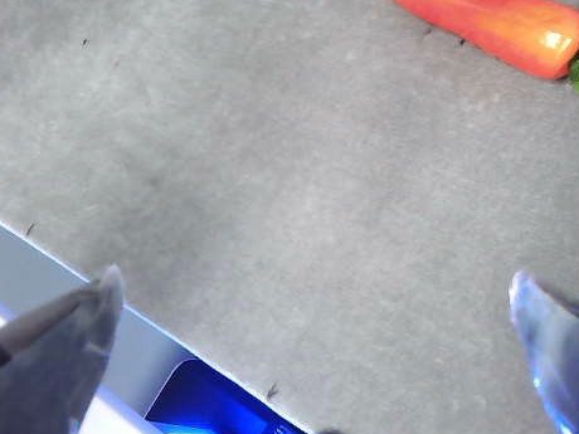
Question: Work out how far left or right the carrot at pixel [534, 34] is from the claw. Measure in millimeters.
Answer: right: 121 millimeters

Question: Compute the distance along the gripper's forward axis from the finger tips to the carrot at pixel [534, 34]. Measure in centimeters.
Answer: 21.6 centimeters

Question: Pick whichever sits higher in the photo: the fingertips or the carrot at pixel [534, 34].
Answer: the carrot at pixel [534, 34]

